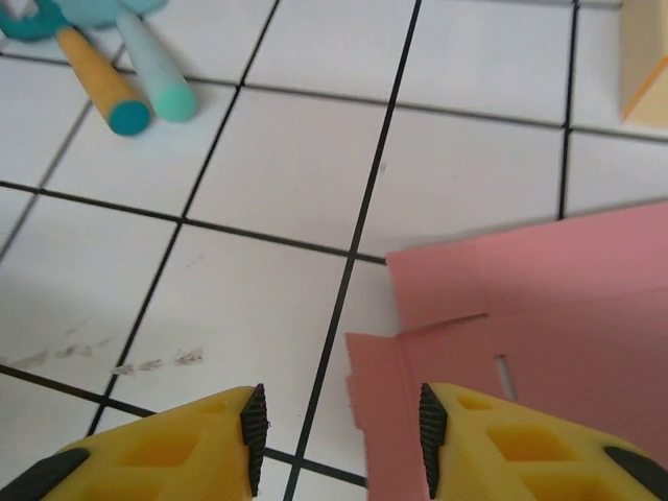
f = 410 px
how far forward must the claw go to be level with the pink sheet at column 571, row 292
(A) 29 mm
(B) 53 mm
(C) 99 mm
(C)
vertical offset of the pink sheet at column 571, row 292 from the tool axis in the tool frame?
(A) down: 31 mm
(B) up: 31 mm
(A)
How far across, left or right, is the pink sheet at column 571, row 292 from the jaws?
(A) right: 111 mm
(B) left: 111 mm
(A)
